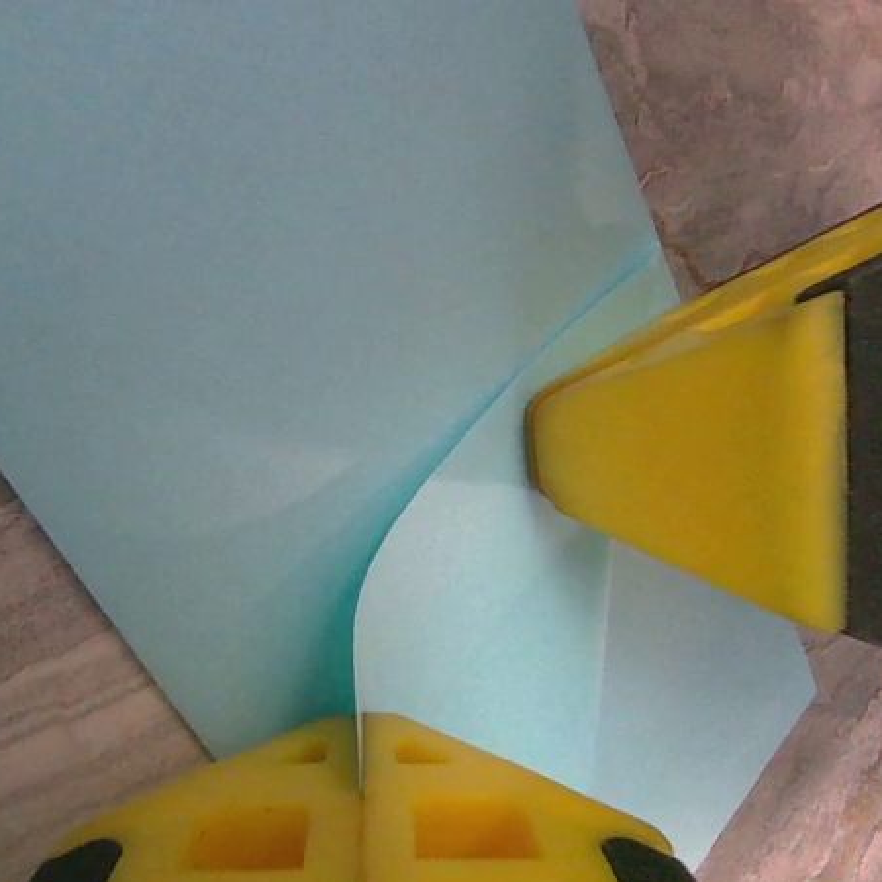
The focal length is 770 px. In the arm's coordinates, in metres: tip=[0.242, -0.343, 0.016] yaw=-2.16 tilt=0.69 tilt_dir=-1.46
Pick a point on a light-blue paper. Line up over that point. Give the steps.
Light-blue paper: pixel (238, 265)
Going straight down, the gripper lands at: (346, 754)
Offset right in the picture ≈ -0.015 m
Offset up in the picture ≈ 0.059 m
Picture right, in the arm's axes = (cos(yaw), sin(yaw)) = (cos(-2.16), sin(-2.16)) = (-0.556, -0.831)
Picture up, in the arm's axes = (-sin(yaw), cos(yaw)) = (0.831, -0.556)
Move = offset right × picture right + offset up × picture up = -0.015 × (-0.556, -0.831) + 0.059 × (0.831, -0.556) = (0.057, -0.020) m
New position = tip + move = (0.242, -0.343) + (0.057, -0.020) = (0.299, -0.363) m
Length of the move = √(0.057² + (-0.020)²) = 0.060 m
Lined up already (within 0.02 m)? 0.060 ≥ 0.02, so no
